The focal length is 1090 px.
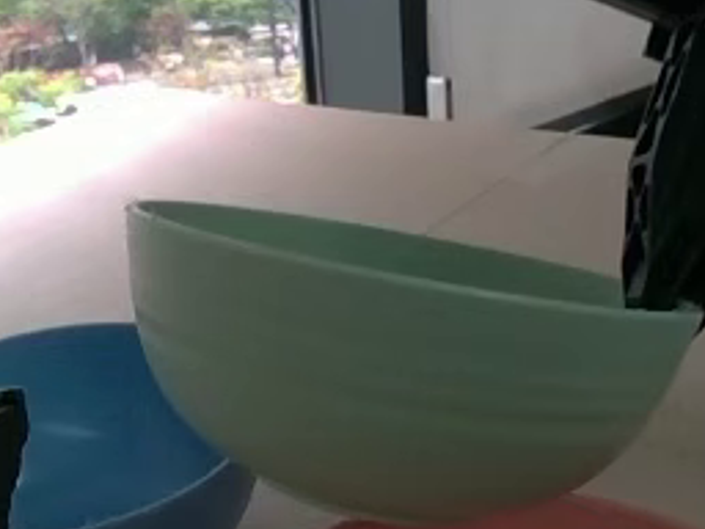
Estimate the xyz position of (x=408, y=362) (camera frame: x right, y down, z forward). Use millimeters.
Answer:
(11, 19, 211)

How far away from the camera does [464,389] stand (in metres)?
0.215

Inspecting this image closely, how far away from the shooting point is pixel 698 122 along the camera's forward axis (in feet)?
0.809

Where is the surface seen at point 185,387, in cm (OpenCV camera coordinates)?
(-3.7, 2.7, 24.2)

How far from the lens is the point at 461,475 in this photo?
0.232 m

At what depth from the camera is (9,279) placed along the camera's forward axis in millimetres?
574

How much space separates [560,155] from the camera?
725 mm

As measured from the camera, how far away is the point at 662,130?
0.828ft

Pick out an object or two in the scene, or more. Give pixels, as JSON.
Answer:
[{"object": "blue bowl", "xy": [53, 464]}]

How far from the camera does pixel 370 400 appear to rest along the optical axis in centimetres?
21.7

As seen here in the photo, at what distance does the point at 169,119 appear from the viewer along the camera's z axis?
85.8 centimetres
